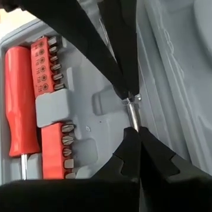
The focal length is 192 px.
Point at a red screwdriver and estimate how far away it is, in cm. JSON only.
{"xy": [17, 101], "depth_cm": 14.0}
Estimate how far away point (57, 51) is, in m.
0.148
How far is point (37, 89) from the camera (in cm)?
14.4
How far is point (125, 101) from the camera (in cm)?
11.8
